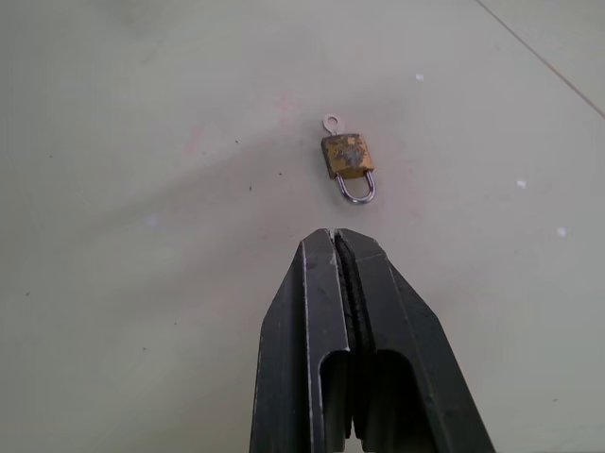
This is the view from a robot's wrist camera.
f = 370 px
The picture puts the spot at pixel (159, 212) at a depth of 17.2 cm.
Of the spot at pixel (354, 119) and the spot at pixel (372, 408), the more remote from the camera is the spot at pixel (354, 119).
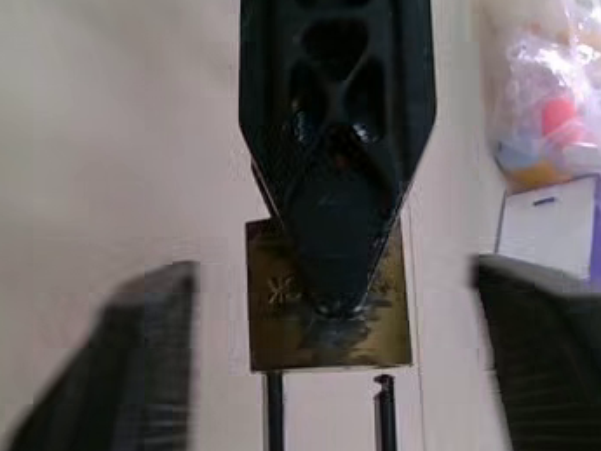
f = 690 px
The picture puts the spot at pixel (119, 404) at a depth of 6.7 cm.
Of the spot at pixel (243, 122) and the spot at pixel (0, 9), the more remote from the camera is the spot at pixel (0, 9).
